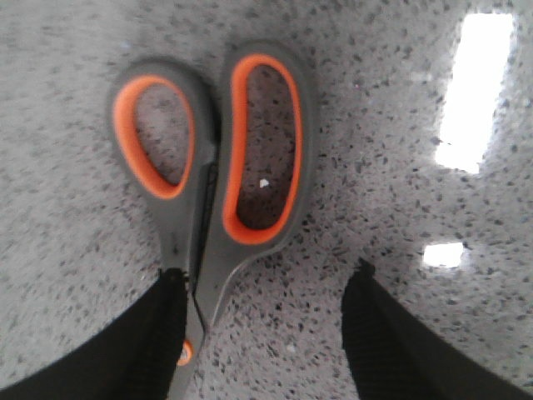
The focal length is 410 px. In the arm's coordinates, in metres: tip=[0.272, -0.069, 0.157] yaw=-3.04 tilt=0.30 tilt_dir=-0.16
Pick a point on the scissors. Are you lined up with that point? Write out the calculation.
Scissors: at (211, 159)
Spot straight below the gripper: (294, 244)
Error right in the image ≈ -0.030 m
Error up in the image ≈ 0.031 m
Image right, in the arm's axes = (cos(yaw), sin(yaw)) = (cos(-3.04), sin(-3.04)) = (-0.995, -0.101)
Image up, in the arm's axes = (-sin(yaw), cos(yaw)) = (0.101, -0.995)
Move = error right × image right + error up × image up = -0.030 × (-0.995, -0.101) + 0.031 × (0.101, -0.995) = (0.033, -0.028) m
Target = tip + move = (0.272, -0.069) + (0.033, -0.028) = (0.305, -0.097) m
Distance to move = √(0.033² + (-0.028)²) = 0.043 m
Lined up (within 0.02 m)? 0.043 ≥ 0.02, so no
